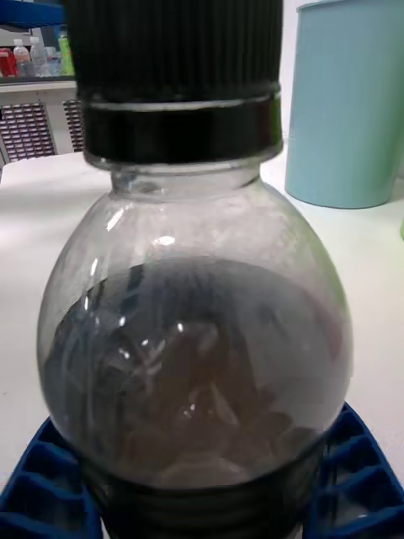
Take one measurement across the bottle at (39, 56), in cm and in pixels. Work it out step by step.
True span ≈ 6.4 cm
Opposite edges: (31, 58), (46, 55)
Span in the image = √((46 - 31)² + (58 - 55)²) = 15 px
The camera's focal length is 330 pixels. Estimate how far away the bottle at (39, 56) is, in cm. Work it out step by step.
Distance from the camera = focal length × true span / span in the image = 330 × 6.4 / 15 = 140.8 cm
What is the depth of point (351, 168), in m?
0.407
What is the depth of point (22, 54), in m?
1.377
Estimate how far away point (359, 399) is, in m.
0.196
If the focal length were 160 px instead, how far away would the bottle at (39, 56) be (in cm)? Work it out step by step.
Distance from the camera = focal length × true span / span in the image = 160 × 6.4 / 15 = 68.3 cm
